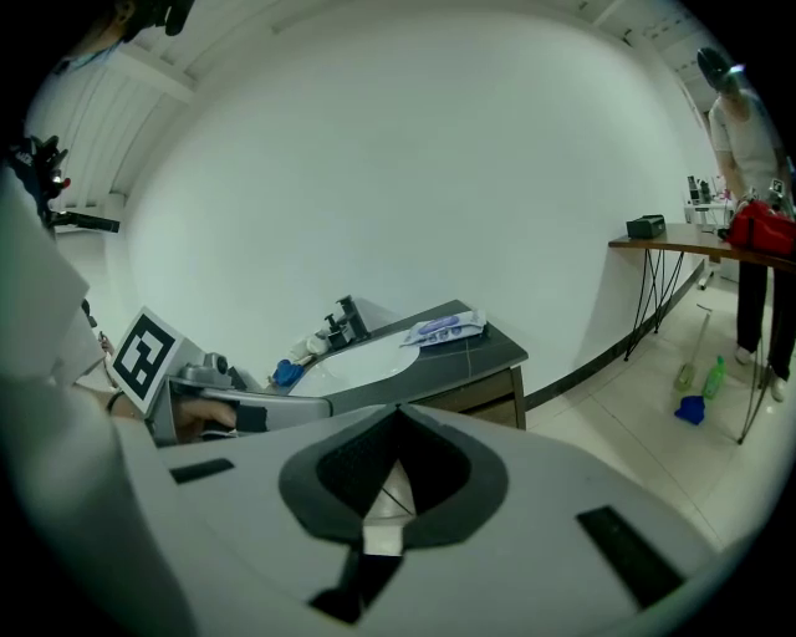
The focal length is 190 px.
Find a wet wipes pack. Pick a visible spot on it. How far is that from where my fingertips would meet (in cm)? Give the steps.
Where the fingertips would meet: at (387, 403), depth: about 10.7 cm
Wet wipes pack: at (468, 324), depth: about 41.6 cm
Forward = object depth - fingertip depth = 41.6 - 10.7 = 30.9 cm
Right of the fingertips: about 16.5 cm
Down from the fingertips: about -3.2 cm
Straight-line distance = sqrt(forward^2 + right^2 + down^2) = sqrt(30.9^2 + 16.5^2 + (-3.2)^2) = 35.2 cm
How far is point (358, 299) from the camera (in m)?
0.742
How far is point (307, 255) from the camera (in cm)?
69.7
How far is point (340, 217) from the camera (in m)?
0.658
